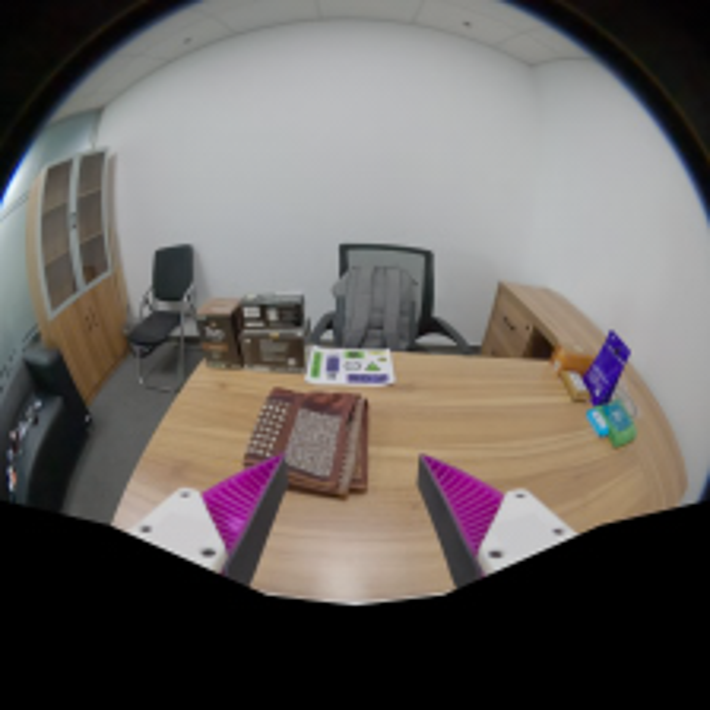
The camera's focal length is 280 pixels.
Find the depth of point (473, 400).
~55.9 centimeters
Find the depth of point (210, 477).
~37.3 centimeters
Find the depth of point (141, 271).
~158.1 centimeters
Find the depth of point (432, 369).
~64.7 centimeters
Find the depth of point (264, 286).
~172.5 centimeters
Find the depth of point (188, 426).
~45.3 centimeters
